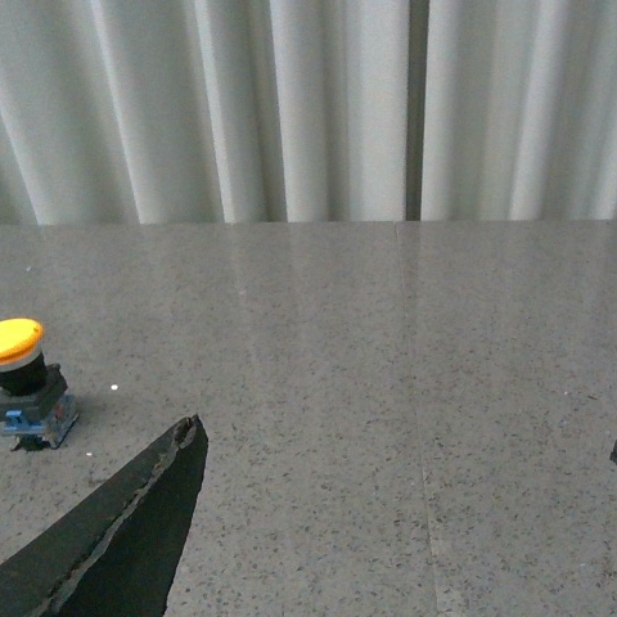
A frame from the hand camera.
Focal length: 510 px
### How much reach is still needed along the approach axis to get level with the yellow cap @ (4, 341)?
About 15.8 cm

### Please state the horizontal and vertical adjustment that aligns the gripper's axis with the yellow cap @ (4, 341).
Left 20.2 cm and down 8.3 cm

